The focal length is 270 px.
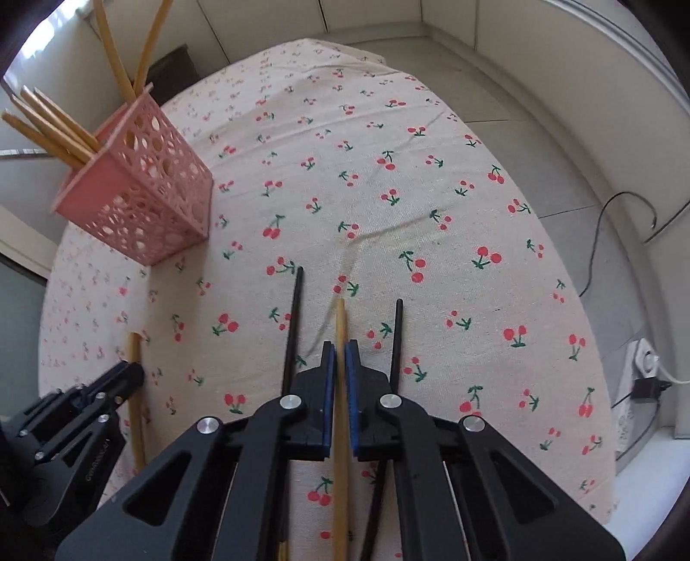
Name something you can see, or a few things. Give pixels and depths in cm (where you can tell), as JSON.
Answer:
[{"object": "power strip", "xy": [642, 370]}, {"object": "black chopstick", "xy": [293, 319], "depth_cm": 13.6}, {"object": "cable", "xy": [596, 240]}]

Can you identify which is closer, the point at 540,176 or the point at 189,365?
the point at 189,365

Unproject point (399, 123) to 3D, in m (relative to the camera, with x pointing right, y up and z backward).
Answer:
(0.046, 0.125, -0.175)

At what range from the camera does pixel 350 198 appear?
0.514 feet

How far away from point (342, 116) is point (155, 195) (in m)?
0.156

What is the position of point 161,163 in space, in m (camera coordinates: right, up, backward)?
(-0.108, 0.073, -0.121)

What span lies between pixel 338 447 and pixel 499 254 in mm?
131

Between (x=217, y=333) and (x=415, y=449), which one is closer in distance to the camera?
(x=415, y=449)

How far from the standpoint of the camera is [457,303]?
0.125m

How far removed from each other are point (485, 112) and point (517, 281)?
25.83 inches

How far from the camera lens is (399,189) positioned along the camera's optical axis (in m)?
0.153

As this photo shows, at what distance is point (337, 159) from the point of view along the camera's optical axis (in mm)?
171

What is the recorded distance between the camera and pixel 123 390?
118 millimetres

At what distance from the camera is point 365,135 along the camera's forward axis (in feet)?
0.576

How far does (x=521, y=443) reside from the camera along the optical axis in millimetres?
93

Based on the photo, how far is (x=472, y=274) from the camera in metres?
0.128

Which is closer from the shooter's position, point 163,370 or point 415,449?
point 415,449

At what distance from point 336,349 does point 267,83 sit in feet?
0.947
